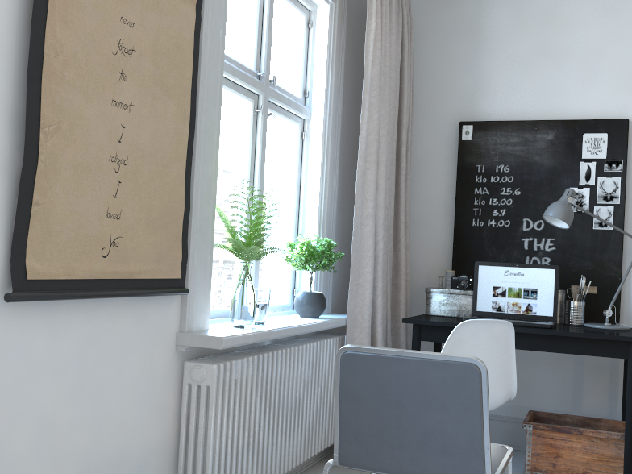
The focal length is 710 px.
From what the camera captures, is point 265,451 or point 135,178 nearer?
point 135,178

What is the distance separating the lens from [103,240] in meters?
2.08

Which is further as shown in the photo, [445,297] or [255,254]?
[445,297]

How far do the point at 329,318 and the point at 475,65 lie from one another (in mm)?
1873

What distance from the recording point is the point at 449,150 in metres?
4.33

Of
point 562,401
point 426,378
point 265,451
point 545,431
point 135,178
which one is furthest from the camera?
point 562,401

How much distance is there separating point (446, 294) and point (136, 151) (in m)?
2.21

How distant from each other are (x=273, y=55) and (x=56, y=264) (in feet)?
5.97

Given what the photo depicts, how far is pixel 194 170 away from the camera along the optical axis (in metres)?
2.53

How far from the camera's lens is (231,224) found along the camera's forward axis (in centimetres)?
281

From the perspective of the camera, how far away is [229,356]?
269 centimetres

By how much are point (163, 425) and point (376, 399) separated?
0.86 meters

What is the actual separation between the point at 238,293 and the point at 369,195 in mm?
1157

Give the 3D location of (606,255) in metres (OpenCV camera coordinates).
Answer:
(1.62, 0.11, 3.90)

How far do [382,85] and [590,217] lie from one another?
1388 millimetres

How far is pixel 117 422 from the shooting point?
222 centimetres

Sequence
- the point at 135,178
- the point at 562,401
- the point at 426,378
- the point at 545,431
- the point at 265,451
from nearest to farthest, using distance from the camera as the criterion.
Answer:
the point at 426,378 < the point at 135,178 < the point at 265,451 < the point at 545,431 < the point at 562,401

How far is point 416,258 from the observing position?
4373 mm

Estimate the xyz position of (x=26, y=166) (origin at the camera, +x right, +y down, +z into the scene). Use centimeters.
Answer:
(-71, -17, 179)

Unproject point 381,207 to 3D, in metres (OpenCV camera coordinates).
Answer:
(0.34, -0.15, 3.73)

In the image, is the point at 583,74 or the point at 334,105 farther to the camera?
the point at 583,74

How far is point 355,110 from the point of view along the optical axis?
414cm

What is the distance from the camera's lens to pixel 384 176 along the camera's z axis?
3.74 meters
